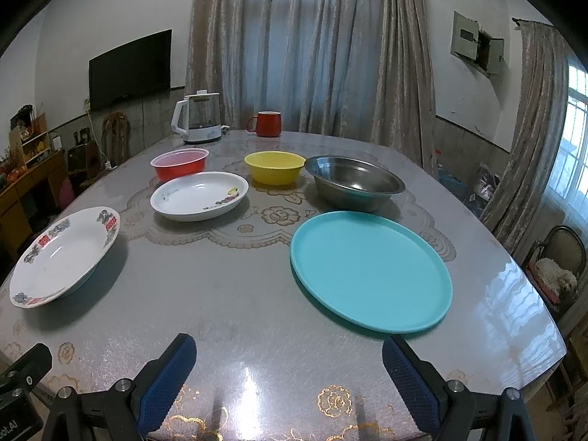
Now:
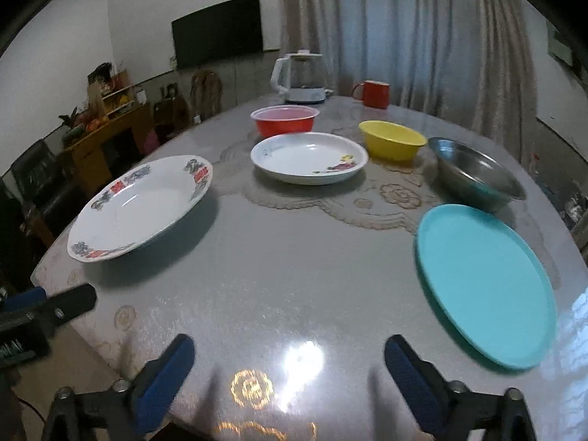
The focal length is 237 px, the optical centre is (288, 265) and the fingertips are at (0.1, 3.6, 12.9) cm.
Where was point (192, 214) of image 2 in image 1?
[106, 259]
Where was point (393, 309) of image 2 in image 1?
[279, 309]
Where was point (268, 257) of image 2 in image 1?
[169, 285]
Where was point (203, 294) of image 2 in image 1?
[123, 323]
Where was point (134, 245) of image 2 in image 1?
[63, 290]
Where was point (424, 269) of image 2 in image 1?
[298, 272]
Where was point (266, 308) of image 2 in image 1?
[173, 326]
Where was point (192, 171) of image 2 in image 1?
[104, 221]
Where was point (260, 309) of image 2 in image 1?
[169, 328]
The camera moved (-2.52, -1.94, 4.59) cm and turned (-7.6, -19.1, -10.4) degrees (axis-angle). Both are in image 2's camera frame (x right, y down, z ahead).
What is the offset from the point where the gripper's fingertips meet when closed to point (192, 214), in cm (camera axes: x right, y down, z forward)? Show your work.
In image 1: (106, 259)
Lens distortion: too large to triangulate
Depth by eye ≈ 25.0 cm
Right of the camera ≈ -10.9 cm
Down from the camera ≈ -5.8 cm
From the fingertips = (right, down, depth) − fingertips = (-10.9, -5.8, 25.0) − (0.1, 3.6, 12.9) = (-11.0, -9.4, 12.1) cm
Between the fingers? no
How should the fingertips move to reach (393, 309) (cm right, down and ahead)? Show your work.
In image 1: (279, 309)
Lens distortion: too large to triangulate
Depth by eye ≈ 16.7 cm
Right of the camera ≈ 8.0 cm
Down from the camera ≈ 3.4 cm
From the fingertips = (right, down, depth) − fingertips = (8.0, 3.4, 16.7) − (0.1, 3.6, 12.9) = (7.9, -0.2, 3.8) cm
Between the fingers? no
